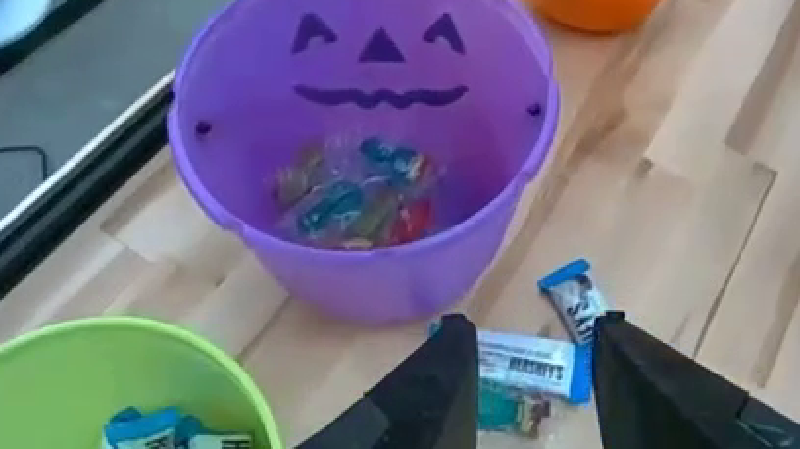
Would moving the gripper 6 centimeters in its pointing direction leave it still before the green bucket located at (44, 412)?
Yes.
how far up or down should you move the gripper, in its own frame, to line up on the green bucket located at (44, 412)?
11.1 centimeters down.
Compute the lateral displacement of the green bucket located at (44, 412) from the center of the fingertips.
19.9 centimeters to the left.
